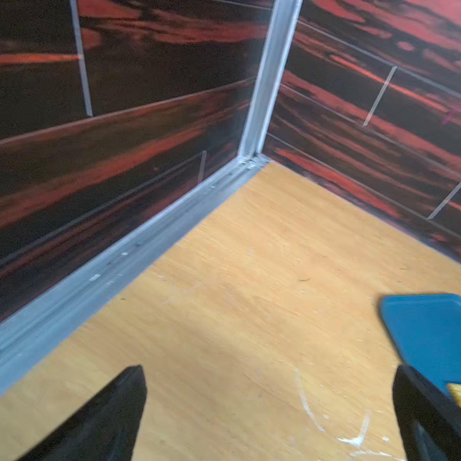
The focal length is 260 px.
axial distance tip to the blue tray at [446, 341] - 23.3 centimeters.
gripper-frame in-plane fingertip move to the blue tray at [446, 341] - 29.0 centimeters to the right and 24.2 centimeters down.
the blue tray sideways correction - 29.0 centimeters to the right.
